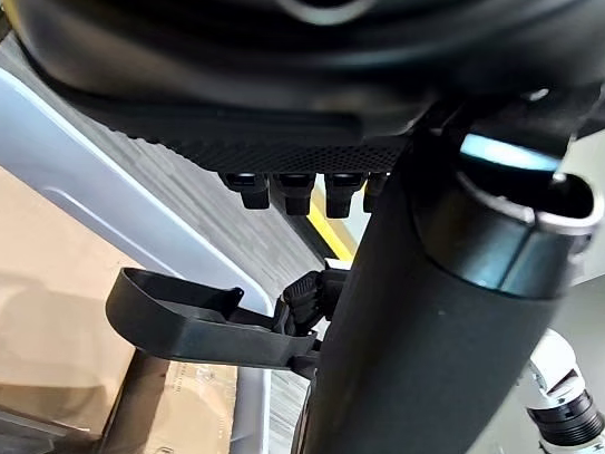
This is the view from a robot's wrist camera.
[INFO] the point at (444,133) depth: 6.1 cm
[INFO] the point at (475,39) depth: 4.9 cm
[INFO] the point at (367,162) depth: 8.4 cm
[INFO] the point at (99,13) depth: 5.3 cm
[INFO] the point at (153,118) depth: 6.6 cm
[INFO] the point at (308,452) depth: 10.8 cm
